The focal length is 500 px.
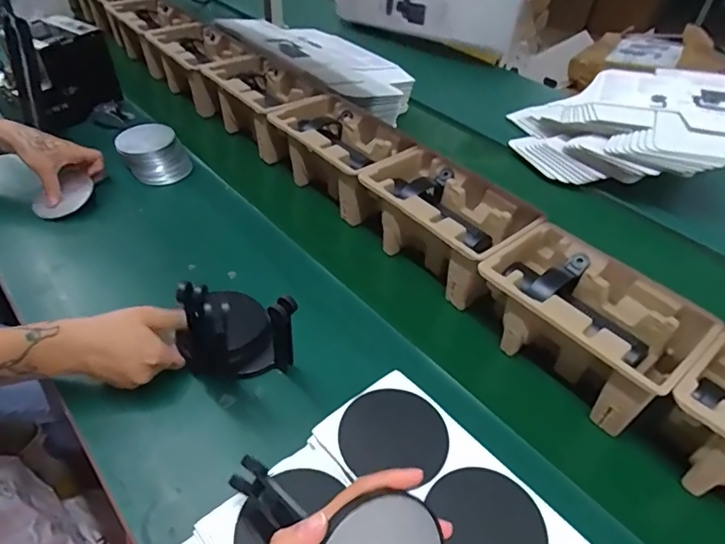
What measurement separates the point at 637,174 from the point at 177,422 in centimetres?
82.7

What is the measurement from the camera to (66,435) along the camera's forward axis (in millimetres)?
1088

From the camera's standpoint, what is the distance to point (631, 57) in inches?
91.49

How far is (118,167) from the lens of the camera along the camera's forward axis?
0.822 meters

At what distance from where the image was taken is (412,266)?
71.1cm

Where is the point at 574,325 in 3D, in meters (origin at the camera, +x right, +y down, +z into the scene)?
(0.219, 0.055, 0.517)

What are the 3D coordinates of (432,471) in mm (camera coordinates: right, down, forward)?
(58, 166, 418)

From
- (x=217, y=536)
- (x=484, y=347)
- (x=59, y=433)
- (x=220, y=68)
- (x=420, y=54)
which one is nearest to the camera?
(x=217, y=536)

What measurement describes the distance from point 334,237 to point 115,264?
0.323 m

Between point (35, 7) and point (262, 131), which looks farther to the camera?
point (35, 7)

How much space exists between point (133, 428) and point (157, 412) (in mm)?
28

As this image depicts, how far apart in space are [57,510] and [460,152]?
1.413 m

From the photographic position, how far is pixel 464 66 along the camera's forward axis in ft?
5.645

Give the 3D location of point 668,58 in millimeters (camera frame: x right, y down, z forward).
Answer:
(1394, -972, 2285)

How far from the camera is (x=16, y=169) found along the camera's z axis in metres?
0.775

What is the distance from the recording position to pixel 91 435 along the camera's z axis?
1.705 ft

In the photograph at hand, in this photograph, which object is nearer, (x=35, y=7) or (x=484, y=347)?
(x=484, y=347)

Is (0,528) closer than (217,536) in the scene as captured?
No

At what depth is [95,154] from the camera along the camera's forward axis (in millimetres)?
793

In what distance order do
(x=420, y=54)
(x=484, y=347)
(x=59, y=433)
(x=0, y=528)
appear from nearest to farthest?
(x=484, y=347), (x=0, y=528), (x=59, y=433), (x=420, y=54)

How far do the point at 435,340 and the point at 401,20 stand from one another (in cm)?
110.4

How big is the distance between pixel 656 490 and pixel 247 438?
439 millimetres

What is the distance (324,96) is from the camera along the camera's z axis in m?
0.891
